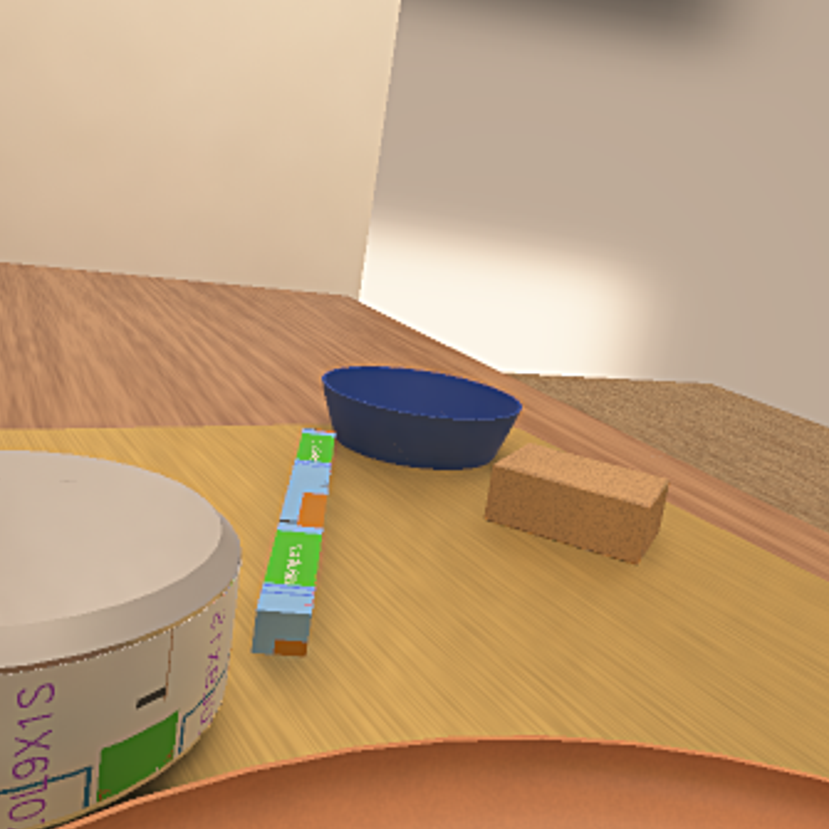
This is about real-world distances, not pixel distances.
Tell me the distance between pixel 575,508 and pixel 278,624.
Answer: 11.6 centimetres.
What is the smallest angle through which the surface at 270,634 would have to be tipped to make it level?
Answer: 90 deg.
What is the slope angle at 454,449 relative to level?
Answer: 70 deg.
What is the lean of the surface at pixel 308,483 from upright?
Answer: 90 deg.
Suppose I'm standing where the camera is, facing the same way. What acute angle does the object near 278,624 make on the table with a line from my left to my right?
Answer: 87 deg.
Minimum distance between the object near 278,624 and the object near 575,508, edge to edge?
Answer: 5.2 centimetres.
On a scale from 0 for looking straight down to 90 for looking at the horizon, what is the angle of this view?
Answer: 76 deg.
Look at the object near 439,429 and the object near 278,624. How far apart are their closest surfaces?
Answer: 0.9 centimetres.
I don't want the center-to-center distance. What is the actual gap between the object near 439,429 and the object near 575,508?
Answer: 2.1 centimetres.
